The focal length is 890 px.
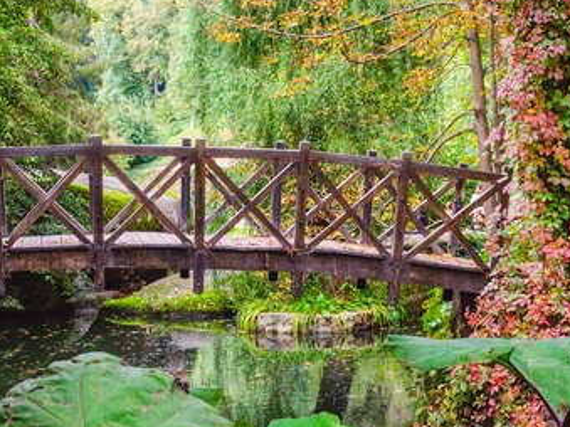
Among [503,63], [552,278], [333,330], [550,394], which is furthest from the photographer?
[333,330]

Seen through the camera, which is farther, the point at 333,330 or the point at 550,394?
the point at 333,330

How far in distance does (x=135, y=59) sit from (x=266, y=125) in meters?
20.2

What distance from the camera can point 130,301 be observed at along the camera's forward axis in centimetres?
1606

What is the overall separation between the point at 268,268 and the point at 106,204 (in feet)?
31.2

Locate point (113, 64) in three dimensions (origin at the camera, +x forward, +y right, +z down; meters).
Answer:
(34.06, -6.59, -5.72)

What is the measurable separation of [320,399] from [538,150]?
4085 millimetres

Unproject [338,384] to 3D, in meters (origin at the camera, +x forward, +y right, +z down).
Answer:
(11.46, 0.69, 2.19)

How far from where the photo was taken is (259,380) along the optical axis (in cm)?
1171

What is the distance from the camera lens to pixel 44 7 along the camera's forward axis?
570 inches

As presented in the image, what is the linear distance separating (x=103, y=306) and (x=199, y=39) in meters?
5.18

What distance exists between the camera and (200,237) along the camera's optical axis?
937 centimetres

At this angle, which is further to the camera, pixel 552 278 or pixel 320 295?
pixel 320 295

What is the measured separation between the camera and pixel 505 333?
8.40 m

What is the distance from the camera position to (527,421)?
819cm

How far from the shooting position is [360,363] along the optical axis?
12.4 meters

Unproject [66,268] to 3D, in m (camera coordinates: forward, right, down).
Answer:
(9.38, -2.34, 0.58)

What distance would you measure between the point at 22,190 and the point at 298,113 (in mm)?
4743

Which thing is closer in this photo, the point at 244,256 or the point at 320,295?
the point at 244,256

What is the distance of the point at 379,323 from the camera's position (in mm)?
14685

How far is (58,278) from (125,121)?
60.8 ft

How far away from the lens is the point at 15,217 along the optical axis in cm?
1391

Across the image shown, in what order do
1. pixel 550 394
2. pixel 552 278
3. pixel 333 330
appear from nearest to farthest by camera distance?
pixel 550 394 → pixel 552 278 → pixel 333 330
